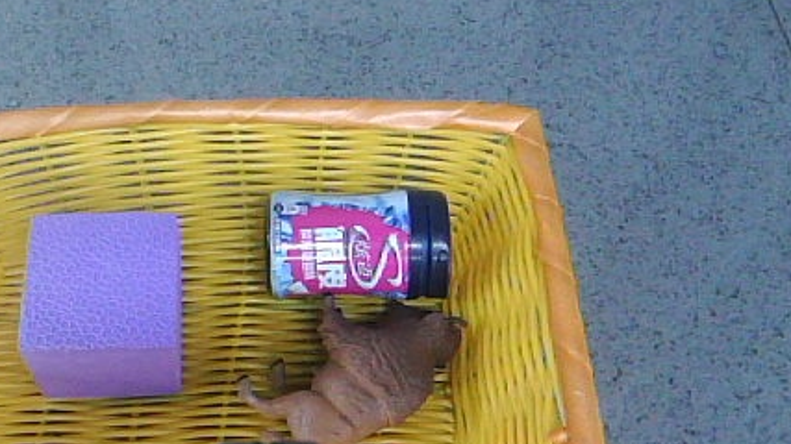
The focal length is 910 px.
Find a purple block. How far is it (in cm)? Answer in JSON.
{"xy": [100, 308], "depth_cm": 35.6}
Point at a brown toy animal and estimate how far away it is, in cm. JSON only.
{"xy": [373, 382], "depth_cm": 37.0}
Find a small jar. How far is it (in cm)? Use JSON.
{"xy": [369, 245], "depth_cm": 38.7}
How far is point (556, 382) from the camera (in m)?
0.341
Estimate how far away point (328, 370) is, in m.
0.381
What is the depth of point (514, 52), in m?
0.503
